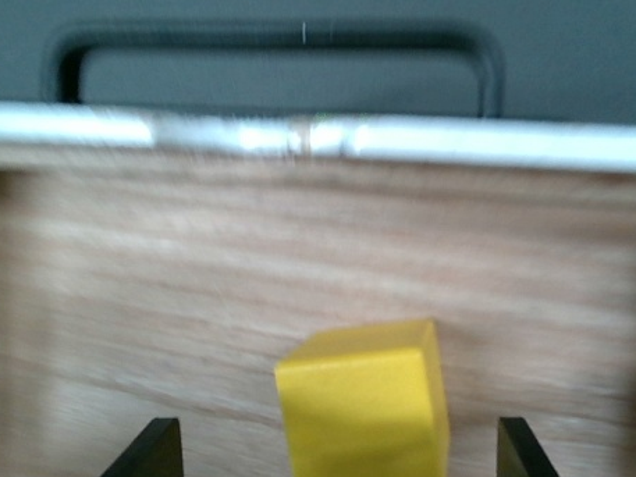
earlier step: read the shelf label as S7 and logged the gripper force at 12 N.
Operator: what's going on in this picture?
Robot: a yellow block sits on a wooden surface between two dark gripper tips, with a shiny silver edge and a dark grey panel behind it.
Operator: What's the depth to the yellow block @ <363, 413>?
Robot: Approximately 15.5cm
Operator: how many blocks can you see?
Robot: there's just one block.
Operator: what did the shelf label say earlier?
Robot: the shelf label said S7.
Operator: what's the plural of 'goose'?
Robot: geese
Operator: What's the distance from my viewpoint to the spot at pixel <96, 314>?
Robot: Approximately 24.5cm
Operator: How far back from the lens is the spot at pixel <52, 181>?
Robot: Approximately 24.4cm
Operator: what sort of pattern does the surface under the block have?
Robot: it has a streaky wood grain pattern.
